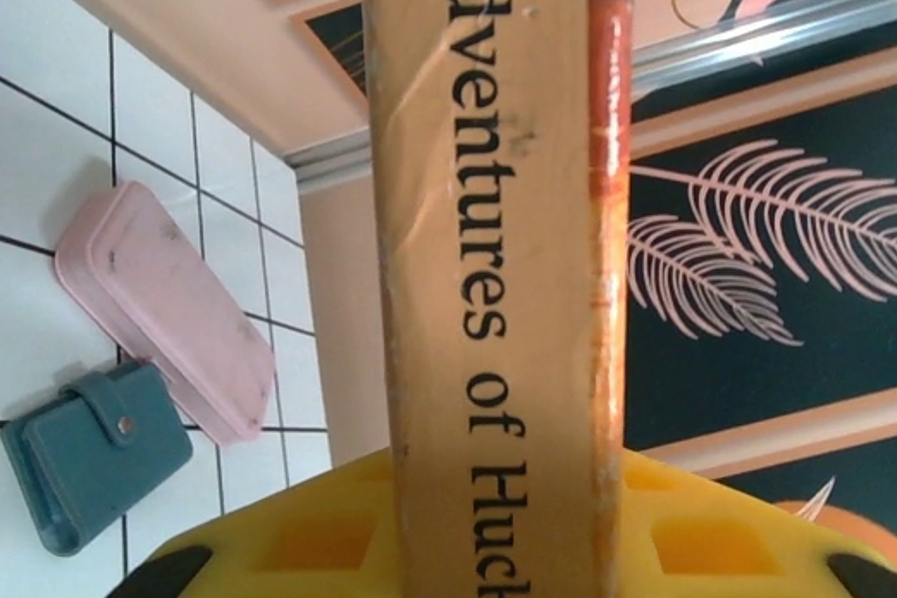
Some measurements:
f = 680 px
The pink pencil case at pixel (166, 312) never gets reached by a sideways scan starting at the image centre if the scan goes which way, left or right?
Right.
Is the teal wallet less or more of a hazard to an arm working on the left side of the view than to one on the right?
More.
